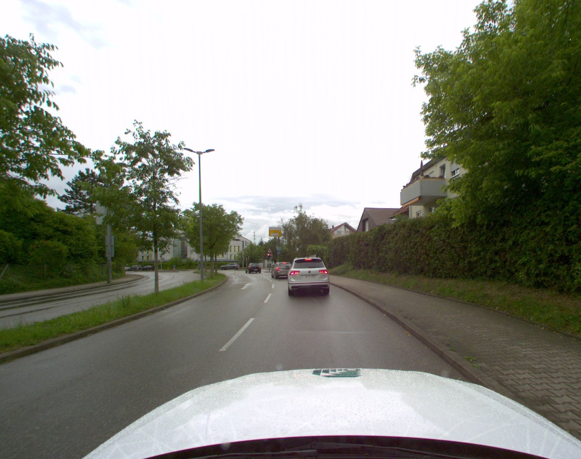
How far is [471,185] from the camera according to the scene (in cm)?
695

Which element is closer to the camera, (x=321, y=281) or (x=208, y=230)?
(x=321, y=281)

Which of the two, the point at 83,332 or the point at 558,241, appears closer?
the point at 558,241

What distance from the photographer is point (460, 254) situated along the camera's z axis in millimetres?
8829

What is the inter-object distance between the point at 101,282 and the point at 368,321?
29541 millimetres

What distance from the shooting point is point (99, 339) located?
21.8 feet

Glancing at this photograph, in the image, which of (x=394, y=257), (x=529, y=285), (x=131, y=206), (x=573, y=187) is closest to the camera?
(x=573, y=187)

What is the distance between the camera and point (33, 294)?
1925 centimetres

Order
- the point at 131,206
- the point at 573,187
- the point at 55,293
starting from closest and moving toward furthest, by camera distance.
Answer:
the point at 573,187 → the point at 131,206 → the point at 55,293

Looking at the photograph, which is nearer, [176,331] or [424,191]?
[176,331]

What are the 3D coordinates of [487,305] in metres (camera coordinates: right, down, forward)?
(5.09, 1.91, 6.74)

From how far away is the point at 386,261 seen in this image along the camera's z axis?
1610 cm

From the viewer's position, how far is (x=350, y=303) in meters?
9.69

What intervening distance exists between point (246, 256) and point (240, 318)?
58.2 metres

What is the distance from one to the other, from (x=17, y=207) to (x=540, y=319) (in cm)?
972

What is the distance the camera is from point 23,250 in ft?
78.9

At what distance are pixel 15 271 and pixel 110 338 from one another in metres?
21.1

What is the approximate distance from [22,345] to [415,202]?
2379 cm

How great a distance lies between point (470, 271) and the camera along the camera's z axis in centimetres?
857

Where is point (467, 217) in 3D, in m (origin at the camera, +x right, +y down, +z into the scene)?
(5.53, -0.38, 8.45)

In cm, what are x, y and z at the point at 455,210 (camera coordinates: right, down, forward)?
(490, -58, 812)

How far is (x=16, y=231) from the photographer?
78.7ft

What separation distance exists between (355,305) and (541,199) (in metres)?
5.71
